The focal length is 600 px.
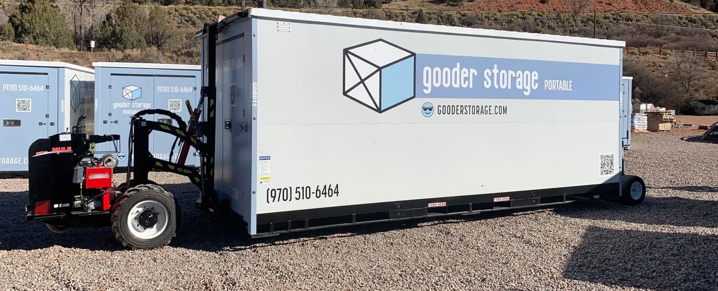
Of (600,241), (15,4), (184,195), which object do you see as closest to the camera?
(600,241)

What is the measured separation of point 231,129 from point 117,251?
181 cm

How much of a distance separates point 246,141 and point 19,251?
9.17 ft

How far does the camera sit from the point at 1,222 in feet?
26.6

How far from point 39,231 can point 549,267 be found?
20.1 ft

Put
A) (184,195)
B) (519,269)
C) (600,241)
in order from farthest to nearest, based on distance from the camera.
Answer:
(184,195)
(600,241)
(519,269)

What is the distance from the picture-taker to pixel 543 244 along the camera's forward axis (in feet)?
22.7

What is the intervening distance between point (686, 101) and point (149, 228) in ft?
141

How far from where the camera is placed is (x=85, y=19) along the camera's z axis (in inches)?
1795

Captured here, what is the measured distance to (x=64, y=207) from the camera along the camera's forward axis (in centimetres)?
651

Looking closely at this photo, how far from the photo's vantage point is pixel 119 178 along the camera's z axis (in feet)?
40.4

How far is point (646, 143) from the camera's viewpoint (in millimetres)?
22234

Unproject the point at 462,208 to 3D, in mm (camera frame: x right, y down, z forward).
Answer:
(1326, 813, 7707)

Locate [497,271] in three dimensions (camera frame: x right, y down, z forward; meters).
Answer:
(1.35, 1.23, 5.86)

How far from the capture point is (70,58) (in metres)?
33.9

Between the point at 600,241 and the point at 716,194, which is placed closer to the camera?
the point at 600,241

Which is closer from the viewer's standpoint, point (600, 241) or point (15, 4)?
point (600, 241)

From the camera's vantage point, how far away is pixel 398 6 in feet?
226

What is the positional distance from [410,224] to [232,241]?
237 centimetres

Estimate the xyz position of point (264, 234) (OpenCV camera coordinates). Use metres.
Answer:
(-1.02, 0.96, 6.47)

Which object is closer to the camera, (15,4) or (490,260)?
(490,260)

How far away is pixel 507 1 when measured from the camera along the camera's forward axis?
243 ft

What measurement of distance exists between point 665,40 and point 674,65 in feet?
44.3
